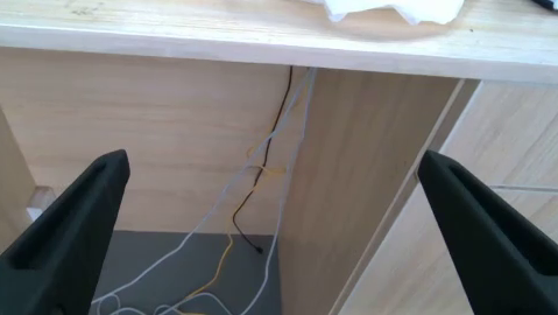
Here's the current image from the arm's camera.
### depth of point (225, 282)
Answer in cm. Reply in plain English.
The camera sees point (225, 282) at a depth of 117 cm.

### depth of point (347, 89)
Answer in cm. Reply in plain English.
The camera sees point (347, 89) at a depth of 68 cm.

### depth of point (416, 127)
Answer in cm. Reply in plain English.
The camera sees point (416, 127) at a depth of 43 cm.

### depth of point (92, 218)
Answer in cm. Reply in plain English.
The camera sees point (92, 218) at a depth of 10 cm.

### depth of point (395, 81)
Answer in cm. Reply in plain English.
The camera sees point (395, 81) at a depth of 50 cm.

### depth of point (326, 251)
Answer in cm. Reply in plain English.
The camera sees point (326, 251) at a depth of 74 cm.

